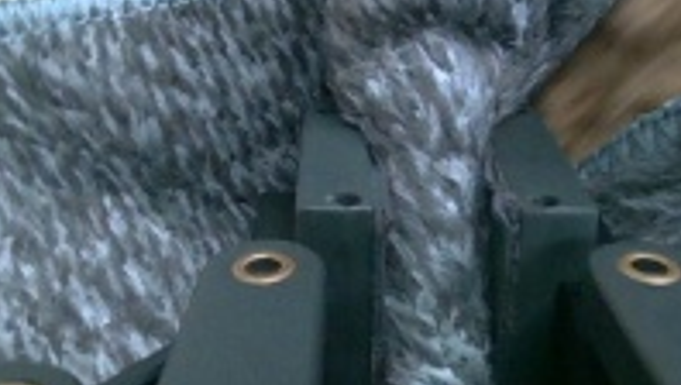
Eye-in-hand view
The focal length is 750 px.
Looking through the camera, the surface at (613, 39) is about 0.10 m away.
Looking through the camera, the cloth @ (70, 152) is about 0.11 m away.
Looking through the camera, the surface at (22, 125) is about 0.11 m away.
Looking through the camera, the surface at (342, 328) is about 0.09 m away.
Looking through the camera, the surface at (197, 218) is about 0.11 m away.
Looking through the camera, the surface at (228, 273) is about 0.08 m away.
